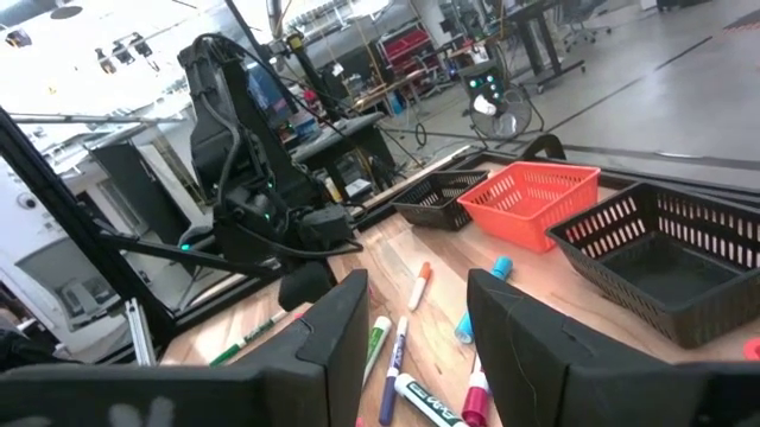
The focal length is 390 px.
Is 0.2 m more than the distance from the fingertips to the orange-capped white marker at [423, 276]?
Nope
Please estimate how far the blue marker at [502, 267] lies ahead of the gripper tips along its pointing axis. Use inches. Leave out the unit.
11.3
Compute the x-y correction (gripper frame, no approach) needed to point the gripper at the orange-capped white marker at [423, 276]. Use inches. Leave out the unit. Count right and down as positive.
(+1.7, +7.6)
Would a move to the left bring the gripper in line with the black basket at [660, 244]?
Nope
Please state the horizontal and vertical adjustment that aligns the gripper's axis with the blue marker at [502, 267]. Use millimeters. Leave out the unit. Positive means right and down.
(+124, +151)
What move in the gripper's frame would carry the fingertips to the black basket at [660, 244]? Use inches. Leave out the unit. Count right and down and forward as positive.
(+10.0, +3.8, +9.1)
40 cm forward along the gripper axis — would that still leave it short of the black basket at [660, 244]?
Nope
